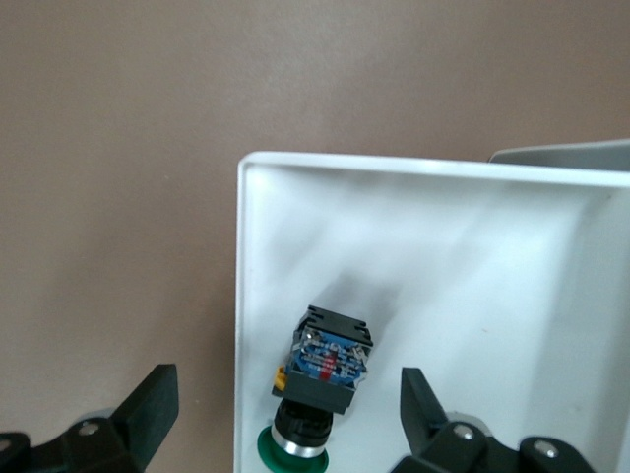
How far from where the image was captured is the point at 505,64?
0.257m

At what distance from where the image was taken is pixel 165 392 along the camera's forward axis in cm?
13.9

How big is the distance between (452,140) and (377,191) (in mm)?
109

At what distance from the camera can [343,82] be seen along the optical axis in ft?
0.852

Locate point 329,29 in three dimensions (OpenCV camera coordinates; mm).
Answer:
(8, -139, 253)

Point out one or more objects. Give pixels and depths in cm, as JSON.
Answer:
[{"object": "green-capped button", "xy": [321, 389], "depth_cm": 18.0}]

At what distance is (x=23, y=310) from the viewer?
0.962 ft

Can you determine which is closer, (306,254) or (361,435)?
(306,254)

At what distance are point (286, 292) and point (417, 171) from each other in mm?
95

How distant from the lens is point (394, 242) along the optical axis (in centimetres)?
20.2

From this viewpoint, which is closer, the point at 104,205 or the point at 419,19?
the point at 419,19

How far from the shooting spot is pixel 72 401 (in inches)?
12.18

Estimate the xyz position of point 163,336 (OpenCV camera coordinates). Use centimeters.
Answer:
(-12.1, 7.7, 29.8)

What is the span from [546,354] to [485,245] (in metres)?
0.076

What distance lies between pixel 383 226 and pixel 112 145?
0.660 feet

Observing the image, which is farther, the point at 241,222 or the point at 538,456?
the point at 241,222

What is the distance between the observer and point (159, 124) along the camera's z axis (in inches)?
10.44

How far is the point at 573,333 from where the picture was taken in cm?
20.5
